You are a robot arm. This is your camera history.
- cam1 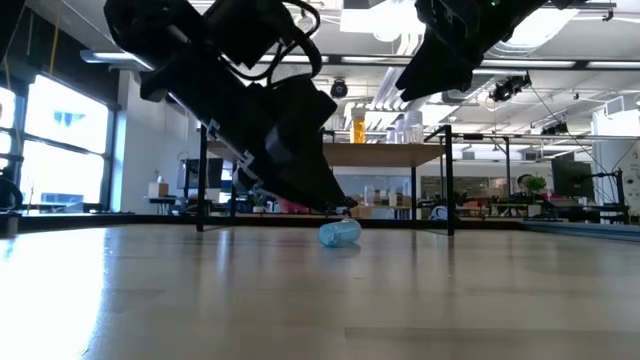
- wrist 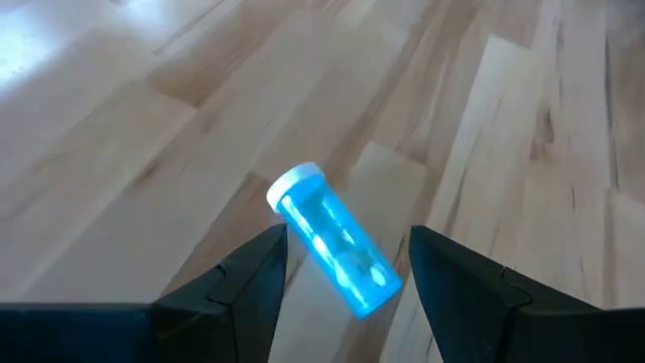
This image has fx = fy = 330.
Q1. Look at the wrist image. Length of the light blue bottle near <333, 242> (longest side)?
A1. 6.5 cm

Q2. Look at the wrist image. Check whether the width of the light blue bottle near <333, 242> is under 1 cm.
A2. no

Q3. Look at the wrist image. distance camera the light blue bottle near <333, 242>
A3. 13.2 cm

